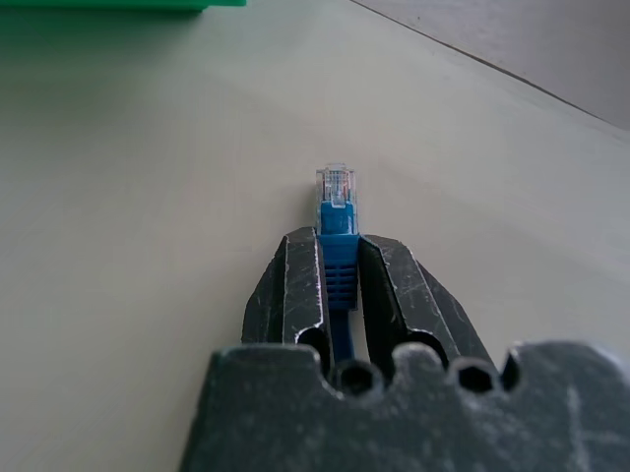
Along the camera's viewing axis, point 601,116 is 5.4 inches out.
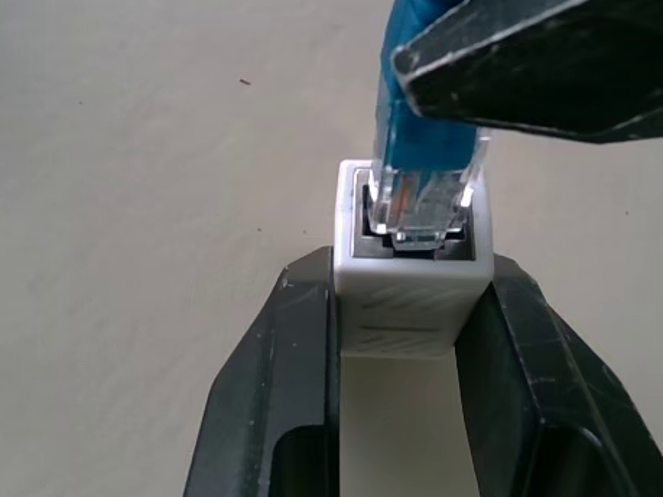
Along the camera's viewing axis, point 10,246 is 4.0 inches out.
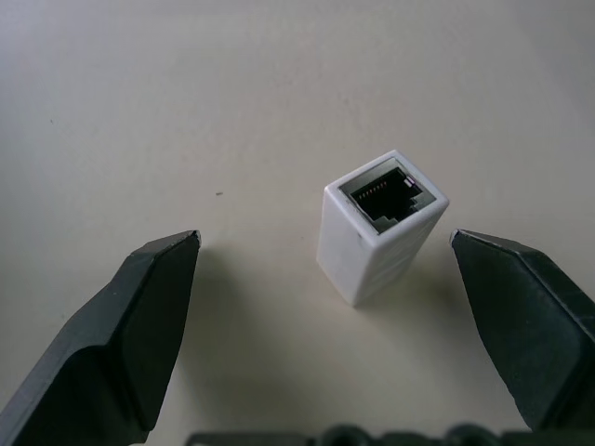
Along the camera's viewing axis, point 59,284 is 3.9 inches out.
